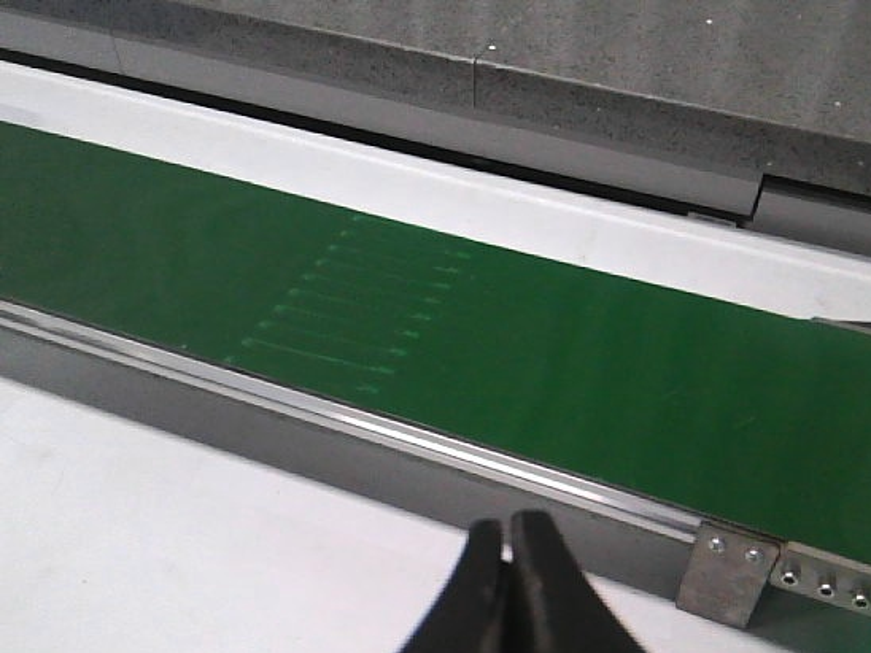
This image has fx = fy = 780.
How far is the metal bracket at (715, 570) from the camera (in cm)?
32.8
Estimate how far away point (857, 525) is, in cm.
33.3
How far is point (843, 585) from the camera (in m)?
0.322
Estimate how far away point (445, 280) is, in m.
0.438
